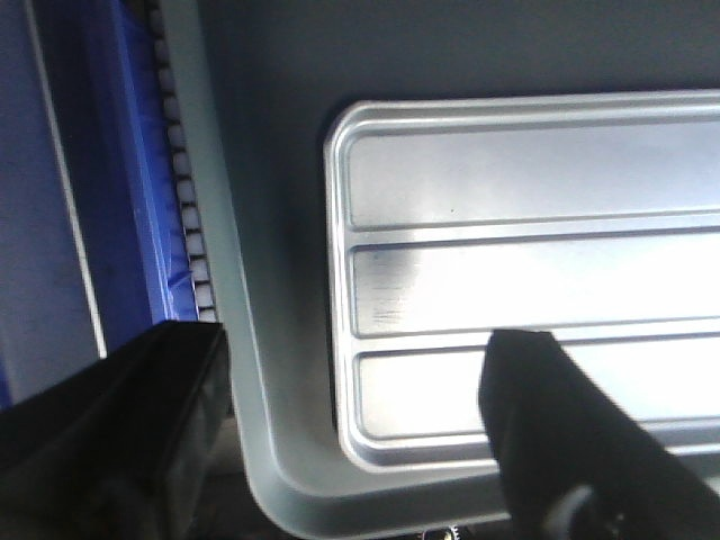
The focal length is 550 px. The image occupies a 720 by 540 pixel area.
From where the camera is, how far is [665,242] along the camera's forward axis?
0.610 feet

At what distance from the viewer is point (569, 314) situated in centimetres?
19.3

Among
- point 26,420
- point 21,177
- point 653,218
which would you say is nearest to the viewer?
point 26,420

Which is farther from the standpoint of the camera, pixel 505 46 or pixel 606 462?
pixel 505 46

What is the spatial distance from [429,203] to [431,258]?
0.02m

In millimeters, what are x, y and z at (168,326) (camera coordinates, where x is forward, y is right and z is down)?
(105, -33, 15)

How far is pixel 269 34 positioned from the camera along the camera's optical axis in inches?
6.55

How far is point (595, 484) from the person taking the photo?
0.240ft

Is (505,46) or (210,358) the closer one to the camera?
(210,358)

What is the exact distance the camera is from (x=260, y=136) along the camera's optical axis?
173 millimetres

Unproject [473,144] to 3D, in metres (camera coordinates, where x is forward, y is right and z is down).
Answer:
(0.177, 0.041, -0.032)

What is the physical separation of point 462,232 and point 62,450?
5.59 inches

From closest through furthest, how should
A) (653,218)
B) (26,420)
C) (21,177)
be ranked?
(26,420) → (21,177) → (653,218)

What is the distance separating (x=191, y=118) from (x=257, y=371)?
0.296ft

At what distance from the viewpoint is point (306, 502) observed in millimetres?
219

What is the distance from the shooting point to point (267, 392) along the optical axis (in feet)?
0.67

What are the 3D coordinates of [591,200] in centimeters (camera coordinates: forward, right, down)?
(18.2, 8.0, -1.4)

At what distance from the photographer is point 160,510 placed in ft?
0.23

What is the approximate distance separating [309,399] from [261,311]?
0.04 m

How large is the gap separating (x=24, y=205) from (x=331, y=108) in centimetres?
8.8

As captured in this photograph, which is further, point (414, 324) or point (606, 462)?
point (414, 324)

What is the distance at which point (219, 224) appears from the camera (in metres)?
0.17

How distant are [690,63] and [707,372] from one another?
0.354 feet
